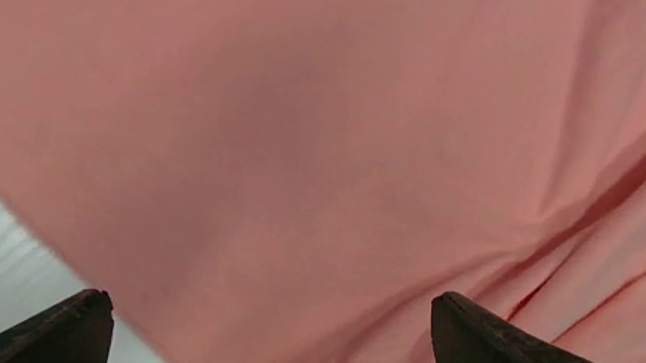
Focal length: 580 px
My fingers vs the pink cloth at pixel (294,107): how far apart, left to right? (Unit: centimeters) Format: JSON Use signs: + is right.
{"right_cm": 0.7}
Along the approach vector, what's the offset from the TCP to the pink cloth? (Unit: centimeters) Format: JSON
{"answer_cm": 10.5}
